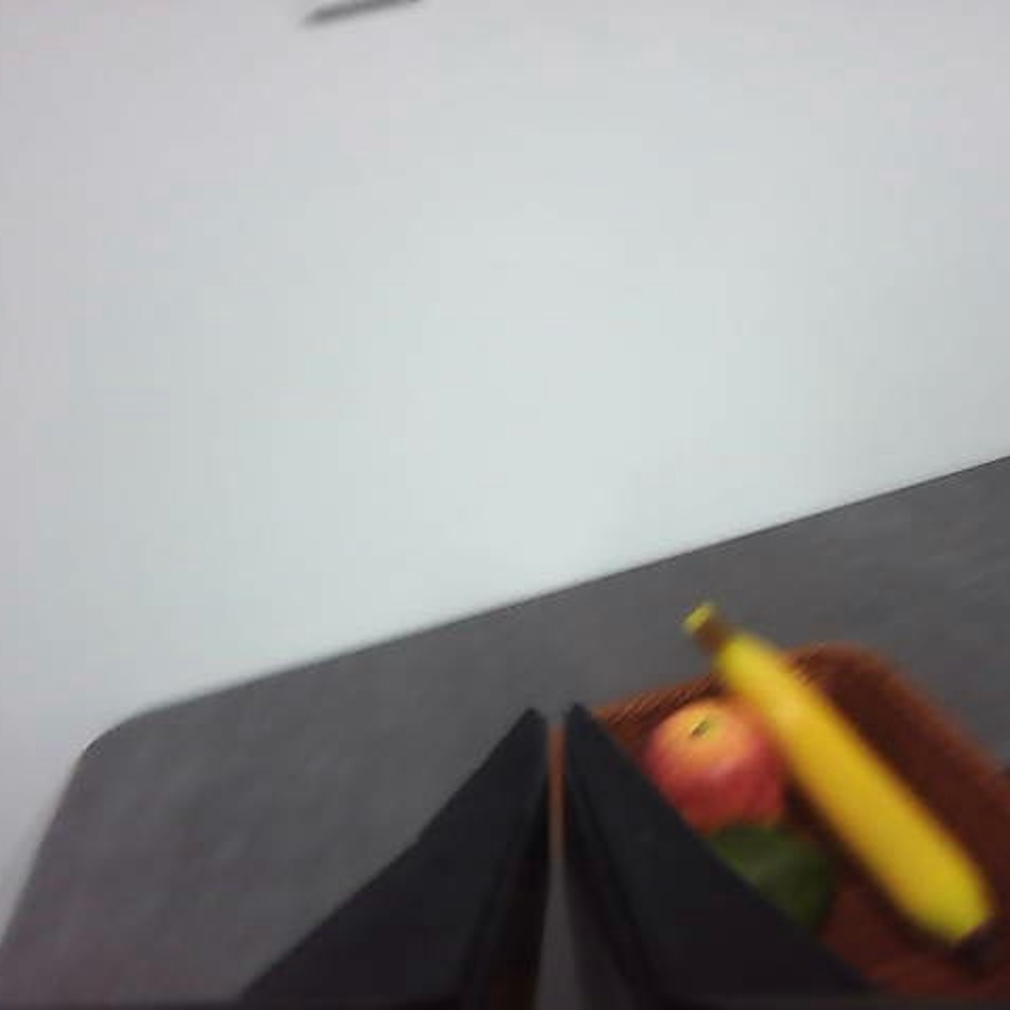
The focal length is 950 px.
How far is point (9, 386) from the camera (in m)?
0.655
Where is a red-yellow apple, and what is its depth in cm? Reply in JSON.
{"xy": [712, 758], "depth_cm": 45.2}
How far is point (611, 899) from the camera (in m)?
0.083
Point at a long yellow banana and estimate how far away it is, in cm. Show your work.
Position in the image: (870, 809)
Endpoints: (701, 608), (979, 935)
Apparent size = √((979 - 701)² + (935 - 608)²) = 429 px
Real size ≈ 18.6 cm
Depth = focal length · real size / apparent size = 950 · 18.6 / 429 = 41.2 cm
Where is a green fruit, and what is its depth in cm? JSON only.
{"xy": [785, 867], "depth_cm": 40.6}
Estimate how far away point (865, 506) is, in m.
0.836
